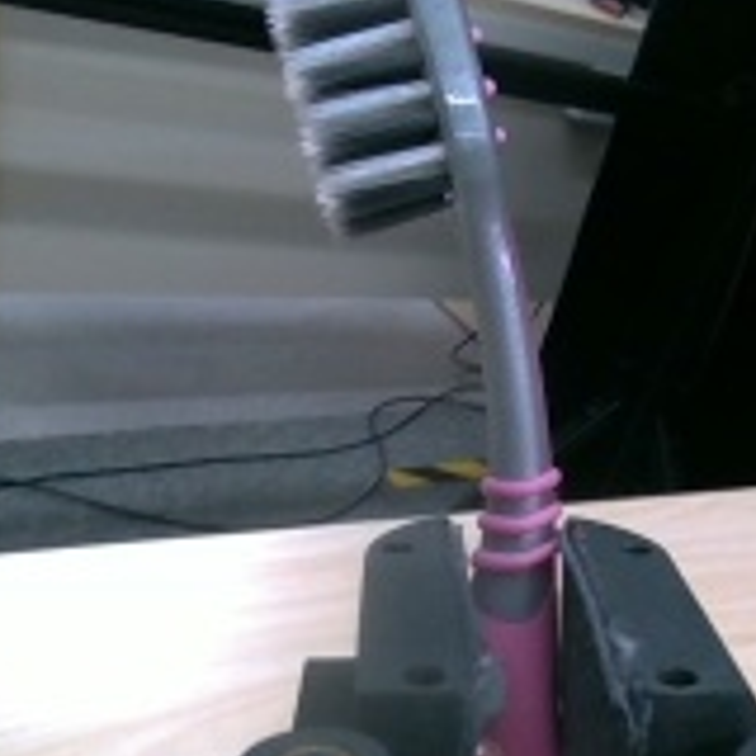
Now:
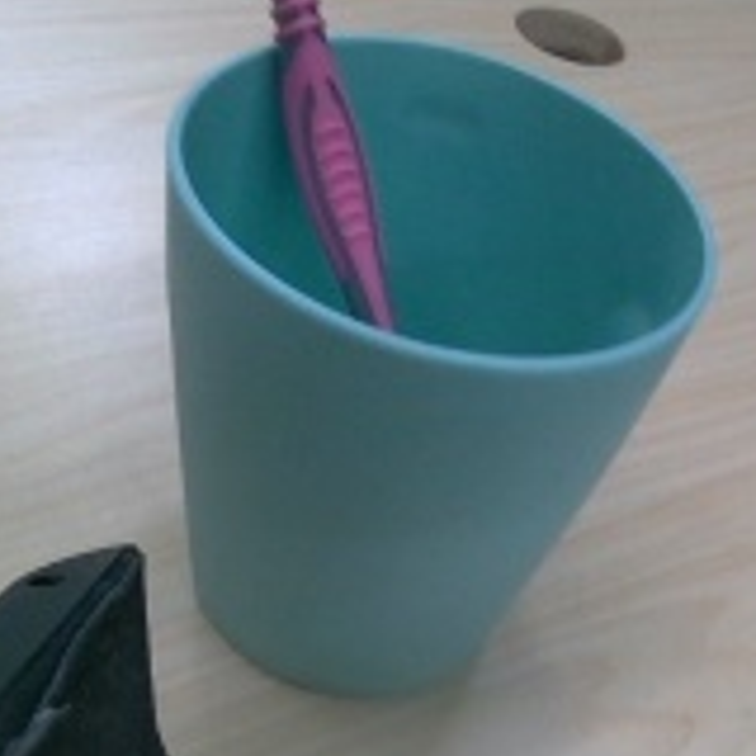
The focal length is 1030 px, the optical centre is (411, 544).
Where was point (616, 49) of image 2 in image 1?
hidden
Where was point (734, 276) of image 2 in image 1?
out of view
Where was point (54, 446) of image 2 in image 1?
out of view
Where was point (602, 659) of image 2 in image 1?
out of view
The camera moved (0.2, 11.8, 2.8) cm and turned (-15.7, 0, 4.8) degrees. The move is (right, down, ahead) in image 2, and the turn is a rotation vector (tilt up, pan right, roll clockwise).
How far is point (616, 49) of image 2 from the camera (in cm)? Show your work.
In image 1: hidden, so can't triangulate
Depth by eye ~ 44.1 cm
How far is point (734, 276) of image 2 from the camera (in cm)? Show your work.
In image 1: out of view, so can't triangulate
Depth by eye ~ 34.6 cm
